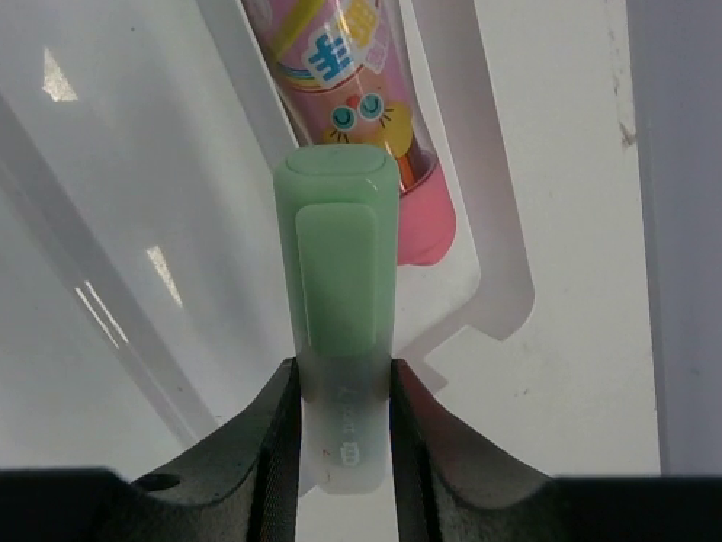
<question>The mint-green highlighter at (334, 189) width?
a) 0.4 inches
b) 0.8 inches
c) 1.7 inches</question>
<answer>b)</answer>
